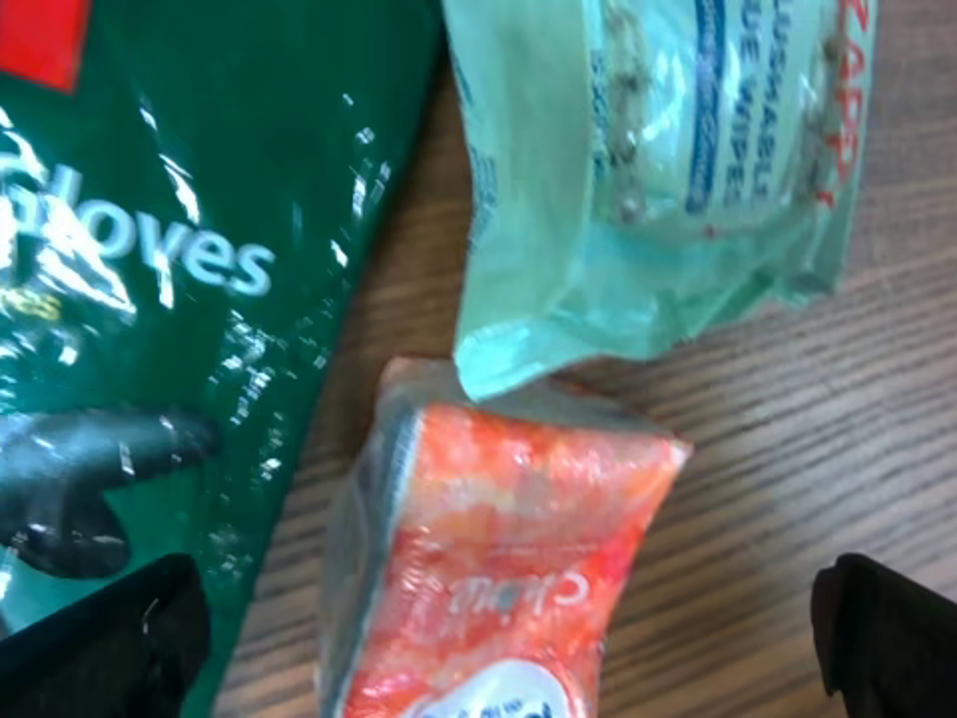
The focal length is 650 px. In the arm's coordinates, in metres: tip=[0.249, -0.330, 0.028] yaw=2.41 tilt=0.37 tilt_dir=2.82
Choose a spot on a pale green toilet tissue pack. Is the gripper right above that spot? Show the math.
Pale green toilet tissue pack: pixel (666, 112)
Spot straight below the gripper: (489, 545)
Gap right in the picture ≈ 0.022 m
Gap up in the picture ≈ 0.067 m
Picture right, in the arm's axes = (cos(yaw), sin(yaw)) = (cos(2.41), sin(2.41)) = (-0.744, 0.668)
Picture up, in the arm's axes = (-sin(yaw), cos(yaw)) = (-0.668, -0.744)
Move = gap right × picture right + gap up × picture up = 0.022 × (-0.744, 0.668) + 0.067 × (-0.668, -0.744) = (-0.061, -0.035) m
Goal = tip + move = (0.249, -0.330) + (-0.061, -0.035) = (0.188, -0.365) m
Length of the move = √((-0.061)² + (-0.035)²) = 0.070 m
Lined up (within 0.02 m)? 0.070 ≥ 0.02, so no
